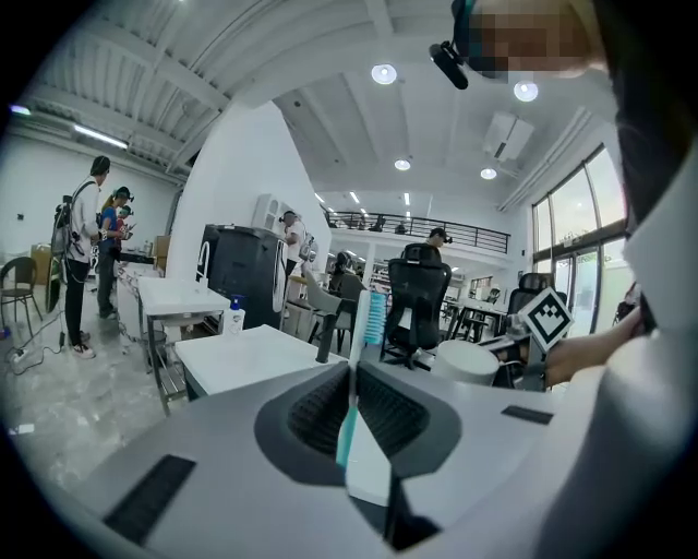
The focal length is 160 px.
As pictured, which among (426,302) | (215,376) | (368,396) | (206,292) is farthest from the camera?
(426,302)

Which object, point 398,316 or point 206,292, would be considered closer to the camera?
point 206,292

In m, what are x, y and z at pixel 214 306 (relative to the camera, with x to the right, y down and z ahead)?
(-0.807, 0.156, 0.811)

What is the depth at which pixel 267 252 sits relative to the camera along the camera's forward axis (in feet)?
4.999

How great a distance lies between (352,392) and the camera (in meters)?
0.096

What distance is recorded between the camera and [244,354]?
1.551 ft

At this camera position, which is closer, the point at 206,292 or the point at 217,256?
the point at 206,292

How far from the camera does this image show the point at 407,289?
133.1cm

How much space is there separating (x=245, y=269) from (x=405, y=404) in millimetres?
1638

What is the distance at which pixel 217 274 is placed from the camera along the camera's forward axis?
133.2 centimetres

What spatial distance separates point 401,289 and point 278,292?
132.7 cm

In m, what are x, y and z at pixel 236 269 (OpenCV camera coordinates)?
(-1.055, -0.102, 1.348)

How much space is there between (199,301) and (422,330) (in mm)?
1601

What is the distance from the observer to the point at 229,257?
1.337 meters

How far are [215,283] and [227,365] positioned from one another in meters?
1.348

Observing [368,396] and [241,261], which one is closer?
[368,396]

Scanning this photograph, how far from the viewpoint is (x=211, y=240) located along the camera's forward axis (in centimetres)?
132.6

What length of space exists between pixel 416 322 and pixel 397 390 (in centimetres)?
136.7

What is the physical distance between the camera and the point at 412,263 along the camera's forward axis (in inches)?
48.83

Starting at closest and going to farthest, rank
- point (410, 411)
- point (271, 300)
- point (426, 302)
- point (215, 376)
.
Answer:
1. point (410, 411)
2. point (215, 376)
3. point (426, 302)
4. point (271, 300)

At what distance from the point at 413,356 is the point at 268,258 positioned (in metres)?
1.828

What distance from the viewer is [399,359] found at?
155.4 cm

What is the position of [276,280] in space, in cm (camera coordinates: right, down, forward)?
(-81.1, -0.1, 172.9)
